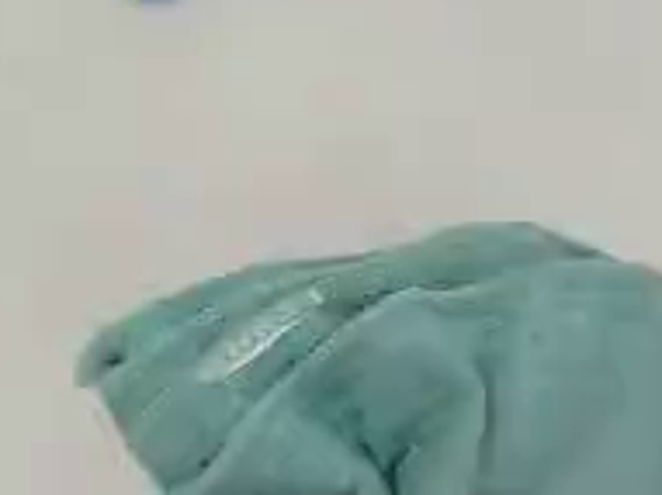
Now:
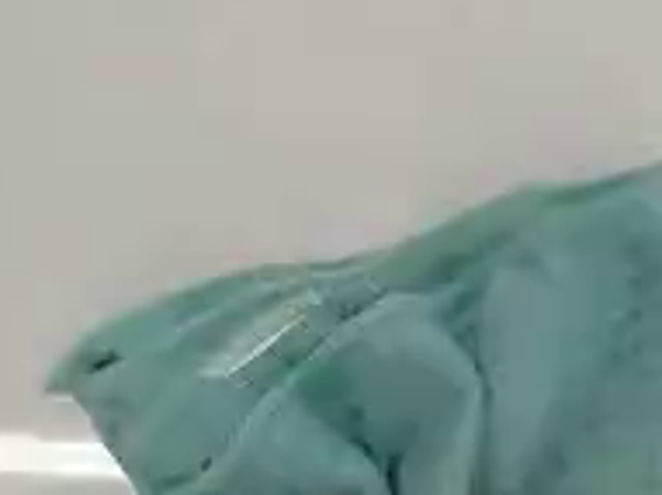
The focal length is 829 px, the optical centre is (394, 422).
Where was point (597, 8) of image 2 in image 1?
[324, 186]
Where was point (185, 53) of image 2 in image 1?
[12, 245]
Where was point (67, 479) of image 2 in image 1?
out of view
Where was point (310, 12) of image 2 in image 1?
[107, 206]
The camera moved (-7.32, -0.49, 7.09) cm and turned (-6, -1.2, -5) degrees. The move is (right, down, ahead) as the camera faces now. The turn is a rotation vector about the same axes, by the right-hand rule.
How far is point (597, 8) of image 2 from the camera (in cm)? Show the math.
Match in image 1: (324, 186)
Lens distortion: small
With the camera's turn undone = (324, 186) rotated by (6, 1.2, 5) degrees = (365, 85)
Parallax in x = 365 - 597 = -232 px
Pixels from centre = 365 - 394 = -29 px
Depth = (focal length · move right - pixels from centre · move ahead) / parallax = (829 · (-7.32) - (-29) · 7.09) / (-232) = (-6068.28 - (-205.61)) / (-232) = -5862.67 / (-232) = 25.3 cm
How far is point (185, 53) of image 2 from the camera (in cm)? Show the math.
Match in image 1: (12, 245)
Lens distortion: small
With the camera's turn undone = (12, 245) rotated by (6, 1.2, 5) degrees = (43, 121)
Parallax in x = 43 - 185 = -142 px
Pixels from centre = 43 - 394 = -351 px
Depth = (focal length · move right - pixels from centre · move ahead) / parallax = (829 · (-7.32) - (-351) · 7.09) / (-142) = (-6068.28 - (-2488.59)) / (-142) = -3579.69 / (-142) = 25.2 cm
